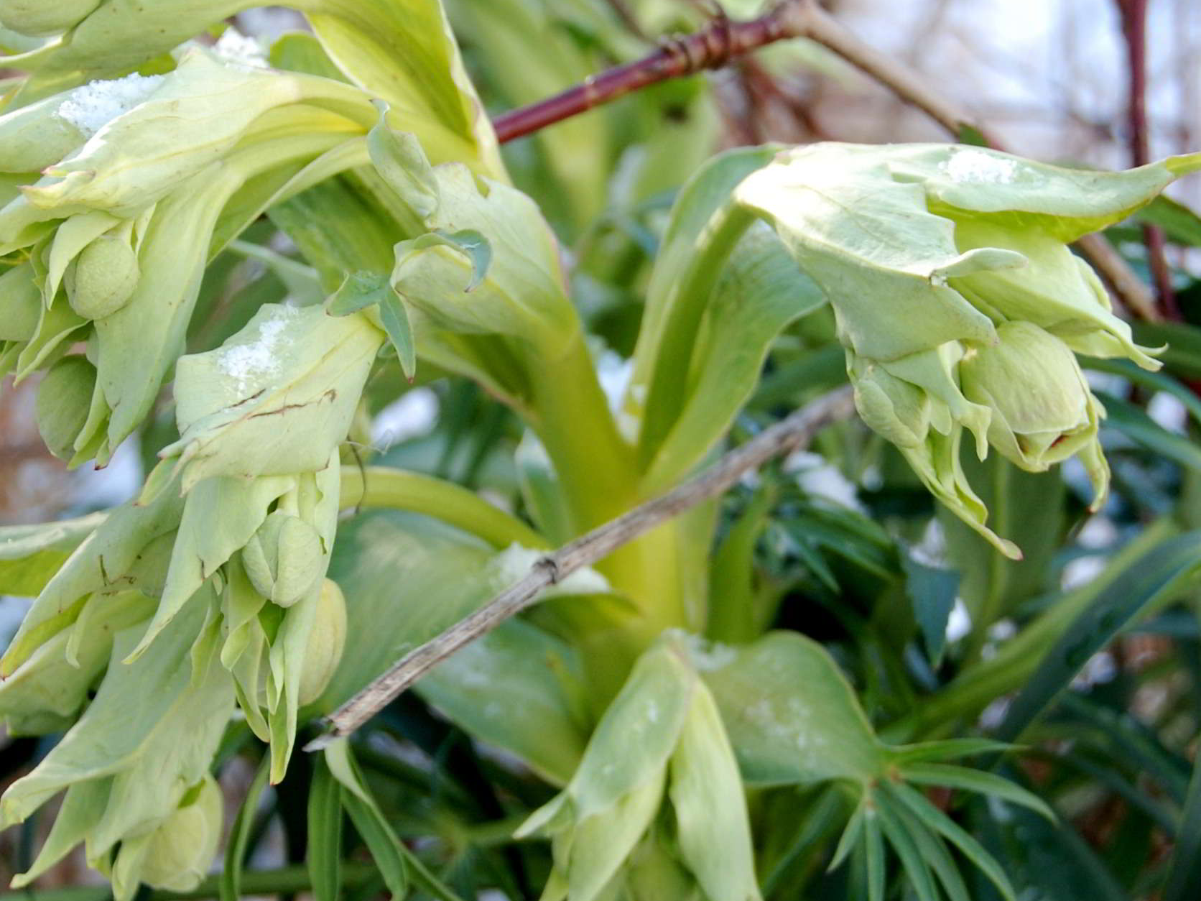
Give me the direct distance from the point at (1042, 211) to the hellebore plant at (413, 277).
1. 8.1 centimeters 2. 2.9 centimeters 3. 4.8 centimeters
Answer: 1. 8.1 centimeters
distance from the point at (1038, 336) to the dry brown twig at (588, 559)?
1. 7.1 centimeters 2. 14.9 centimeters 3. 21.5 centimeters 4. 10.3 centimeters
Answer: 1. 7.1 centimeters
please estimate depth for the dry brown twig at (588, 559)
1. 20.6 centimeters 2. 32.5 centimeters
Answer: 2. 32.5 centimeters
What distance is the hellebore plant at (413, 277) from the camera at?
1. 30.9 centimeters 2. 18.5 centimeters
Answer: 1. 30.9 centimeters
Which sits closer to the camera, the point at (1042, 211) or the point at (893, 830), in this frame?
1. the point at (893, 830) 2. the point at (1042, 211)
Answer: 2. the point at (1042, 211)
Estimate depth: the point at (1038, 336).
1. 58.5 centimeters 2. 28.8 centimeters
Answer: 2. 28.8 centimeters
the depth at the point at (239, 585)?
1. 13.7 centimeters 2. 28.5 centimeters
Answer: 2. 28.5 centimeters
